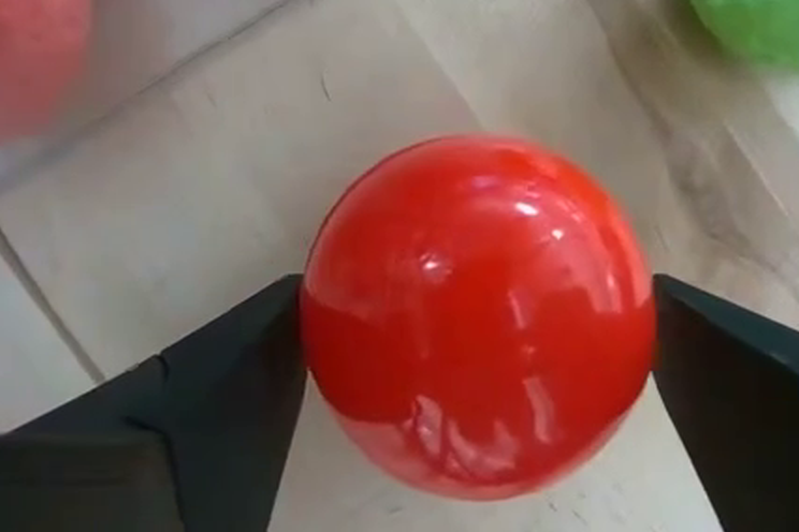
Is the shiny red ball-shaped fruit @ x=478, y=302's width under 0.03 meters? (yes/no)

no

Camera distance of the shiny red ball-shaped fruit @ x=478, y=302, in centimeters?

~7.9 centimeters

